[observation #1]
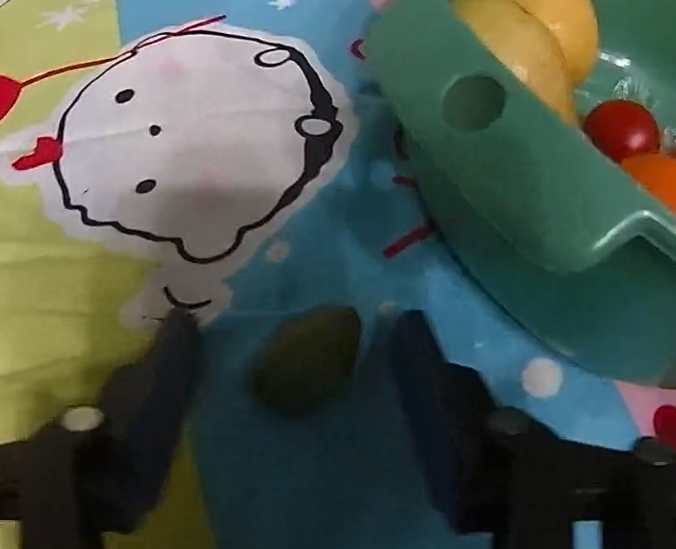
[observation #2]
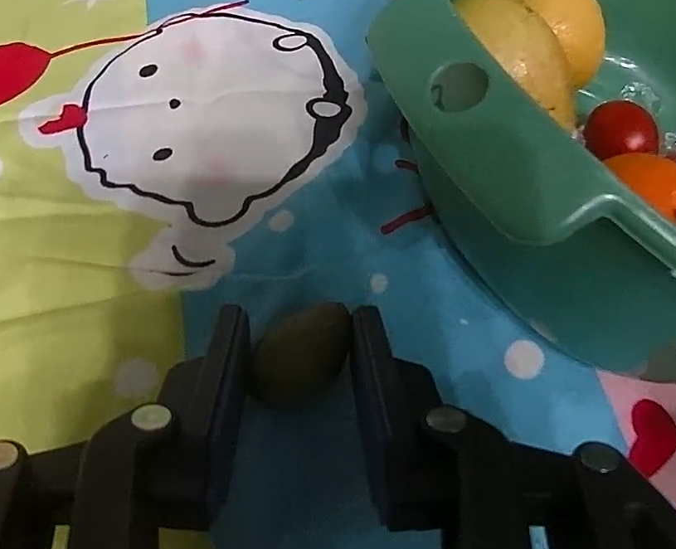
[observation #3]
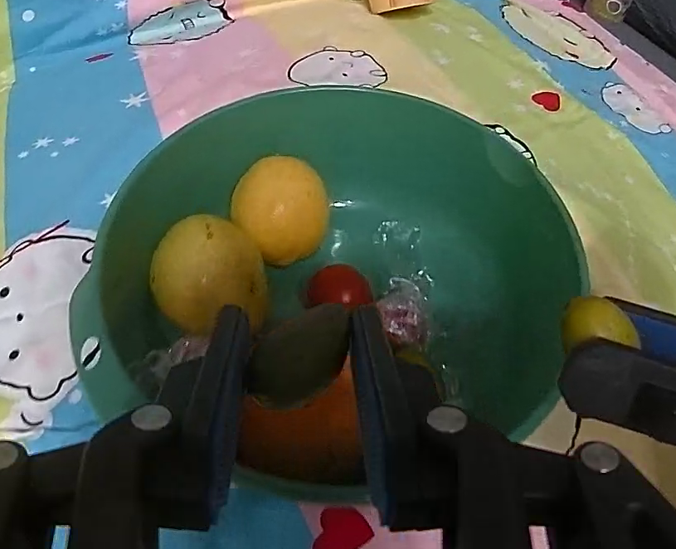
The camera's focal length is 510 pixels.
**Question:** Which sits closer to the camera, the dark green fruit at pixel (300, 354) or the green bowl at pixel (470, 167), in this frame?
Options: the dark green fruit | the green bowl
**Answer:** the dark green fruit

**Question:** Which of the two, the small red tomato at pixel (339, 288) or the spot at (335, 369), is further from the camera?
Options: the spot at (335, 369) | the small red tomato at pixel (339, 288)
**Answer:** the small red tomato at pixel (339, 288)

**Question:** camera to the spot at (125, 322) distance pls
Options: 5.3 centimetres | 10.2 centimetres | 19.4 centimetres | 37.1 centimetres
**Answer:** 19.4 centimetres

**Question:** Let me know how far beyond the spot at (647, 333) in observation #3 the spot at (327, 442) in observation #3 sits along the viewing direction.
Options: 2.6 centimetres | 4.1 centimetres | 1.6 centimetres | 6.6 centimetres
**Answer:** 6.6 centimetres

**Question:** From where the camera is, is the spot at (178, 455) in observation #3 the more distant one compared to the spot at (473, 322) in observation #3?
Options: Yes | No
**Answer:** No

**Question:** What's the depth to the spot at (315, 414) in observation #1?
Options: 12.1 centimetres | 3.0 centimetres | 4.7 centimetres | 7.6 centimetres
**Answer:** 12.1 centimetres

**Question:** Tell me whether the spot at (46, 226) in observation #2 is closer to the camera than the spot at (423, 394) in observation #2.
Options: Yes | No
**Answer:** No

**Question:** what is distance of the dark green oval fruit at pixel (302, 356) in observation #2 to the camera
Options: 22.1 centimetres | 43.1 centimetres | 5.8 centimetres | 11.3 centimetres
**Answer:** 11.3 centimetres

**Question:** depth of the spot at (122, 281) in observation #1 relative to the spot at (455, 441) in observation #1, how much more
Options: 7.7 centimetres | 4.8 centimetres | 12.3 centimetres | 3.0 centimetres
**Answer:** 4.8 centimetres

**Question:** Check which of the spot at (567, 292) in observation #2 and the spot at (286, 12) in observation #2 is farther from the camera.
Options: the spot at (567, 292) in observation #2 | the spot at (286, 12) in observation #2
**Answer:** the spot at (286, 12) in observation #2

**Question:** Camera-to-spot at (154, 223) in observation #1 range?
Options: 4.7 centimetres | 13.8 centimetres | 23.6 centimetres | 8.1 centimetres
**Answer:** 13.8 centimetres

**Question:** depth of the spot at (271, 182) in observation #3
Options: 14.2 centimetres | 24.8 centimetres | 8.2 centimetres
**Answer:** 24.8 centimetres

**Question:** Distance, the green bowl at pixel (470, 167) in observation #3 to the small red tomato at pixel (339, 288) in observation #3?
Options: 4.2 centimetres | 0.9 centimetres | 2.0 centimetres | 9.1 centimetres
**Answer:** 9.1 centimetres

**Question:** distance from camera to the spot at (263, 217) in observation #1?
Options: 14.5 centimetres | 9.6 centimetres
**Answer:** 14.5 centimetres

